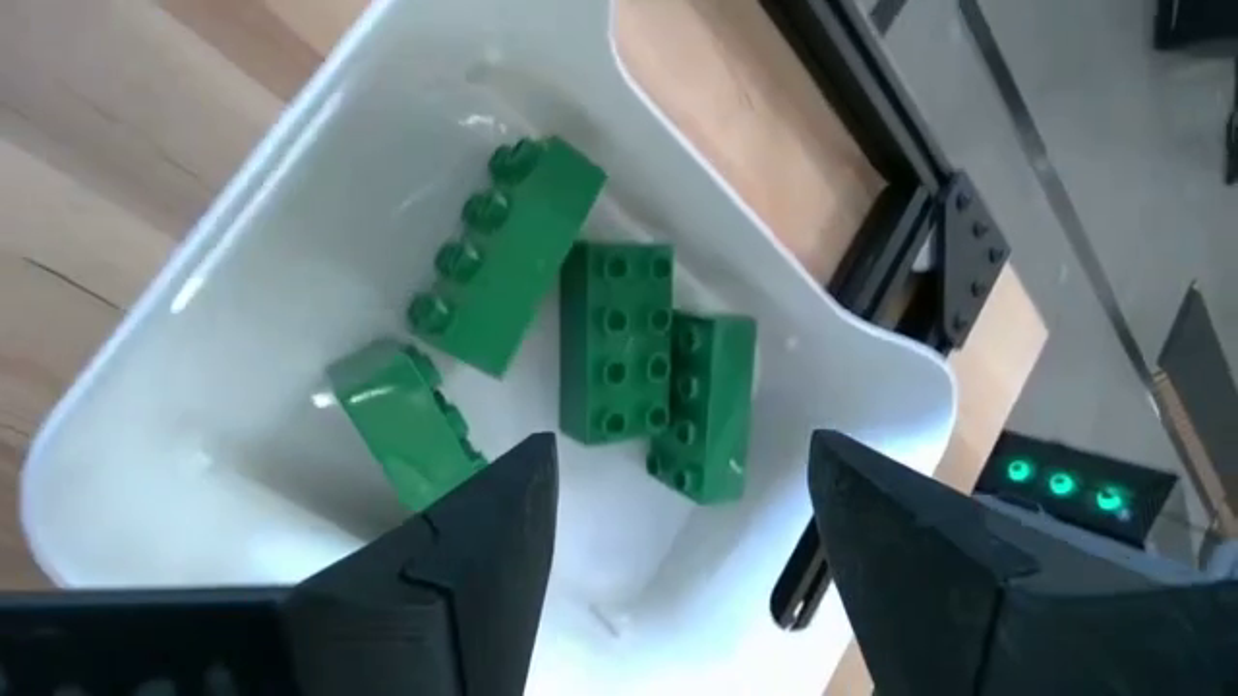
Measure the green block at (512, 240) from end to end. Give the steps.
Real size: about 6.4 cm
Edge pixels: (448, 353), (566, 145)
Size in pixels = sqrt((566 - 448)^2 + (353 - 145)^2) = 239 px
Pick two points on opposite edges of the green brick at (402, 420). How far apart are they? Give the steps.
Real size: about 2.2 cm
Edge pixels: (367, 443), (442, 396)
Size in pixels = sqrt((442 - 367)^2 + (443 - 396)^2) = 89 px
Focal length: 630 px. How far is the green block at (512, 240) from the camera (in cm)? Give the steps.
Distance from the camera = focal length * real size / size in pixels = 630 * 6.4 / 239 = 16.9 cm
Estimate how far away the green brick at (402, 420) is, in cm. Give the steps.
Distance from the camera = focal length * real size / size in pixels = 630 * 2.2 / 89 = 15.6 cm
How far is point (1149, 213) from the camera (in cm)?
250.0
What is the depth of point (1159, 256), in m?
2.62
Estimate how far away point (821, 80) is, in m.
0.25
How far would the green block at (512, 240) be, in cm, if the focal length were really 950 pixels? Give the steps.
Distance from the camera = focal length * real size / size in pixels = 950 * 6.4 / 239 = 25.4 cm
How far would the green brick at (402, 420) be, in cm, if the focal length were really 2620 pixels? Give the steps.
Distance from the camera = focal length * real size / size in pixels = 2620 * 2.2 / 89 = 64.8 cm
